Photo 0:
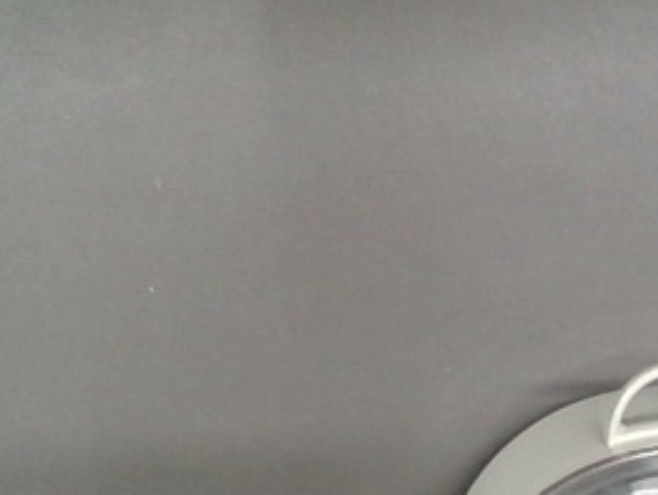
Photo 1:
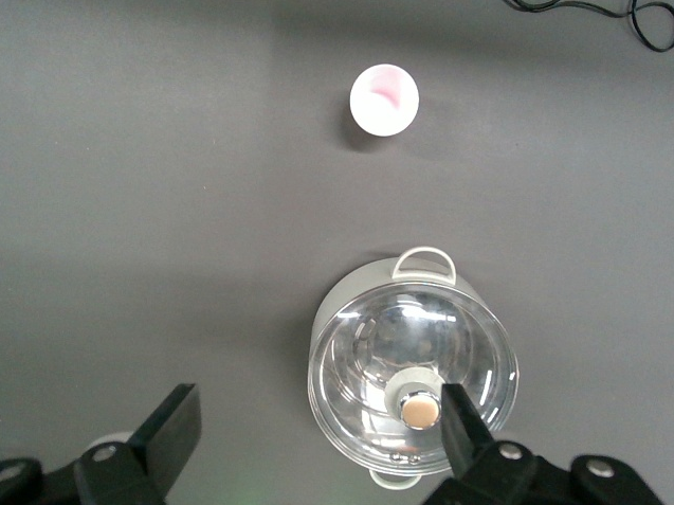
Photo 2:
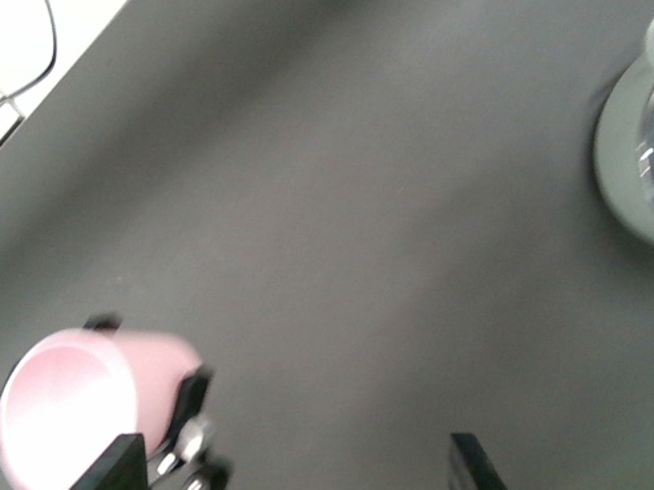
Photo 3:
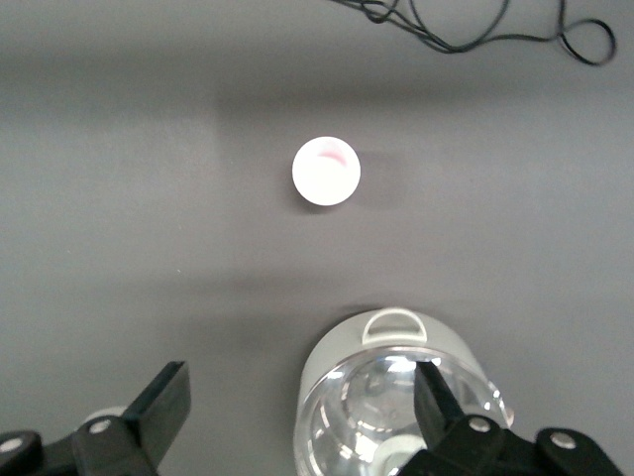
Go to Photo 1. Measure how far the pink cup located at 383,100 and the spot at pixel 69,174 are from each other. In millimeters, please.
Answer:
435
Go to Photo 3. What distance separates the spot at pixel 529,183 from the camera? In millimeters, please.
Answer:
508
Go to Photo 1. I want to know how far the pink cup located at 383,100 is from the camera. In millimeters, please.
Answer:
529
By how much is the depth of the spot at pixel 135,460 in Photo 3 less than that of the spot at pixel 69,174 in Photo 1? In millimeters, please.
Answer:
470
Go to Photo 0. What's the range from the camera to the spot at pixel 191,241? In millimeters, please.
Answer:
577
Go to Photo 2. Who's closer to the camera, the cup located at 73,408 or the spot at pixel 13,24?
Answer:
cup located at 73,408
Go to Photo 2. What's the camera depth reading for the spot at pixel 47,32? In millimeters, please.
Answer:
679
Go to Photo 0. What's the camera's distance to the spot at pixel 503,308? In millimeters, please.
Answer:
553
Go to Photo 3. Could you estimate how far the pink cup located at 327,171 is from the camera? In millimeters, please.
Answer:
509
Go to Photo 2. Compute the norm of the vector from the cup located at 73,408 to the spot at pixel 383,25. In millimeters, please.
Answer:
528
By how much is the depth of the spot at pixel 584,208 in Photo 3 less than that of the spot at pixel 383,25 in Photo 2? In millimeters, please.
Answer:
110
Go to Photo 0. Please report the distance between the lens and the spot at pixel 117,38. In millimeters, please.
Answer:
576
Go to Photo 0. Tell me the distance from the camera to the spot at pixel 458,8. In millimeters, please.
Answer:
548
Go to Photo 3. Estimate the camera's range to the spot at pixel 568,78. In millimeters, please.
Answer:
489
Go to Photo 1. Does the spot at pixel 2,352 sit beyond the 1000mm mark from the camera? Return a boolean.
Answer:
false
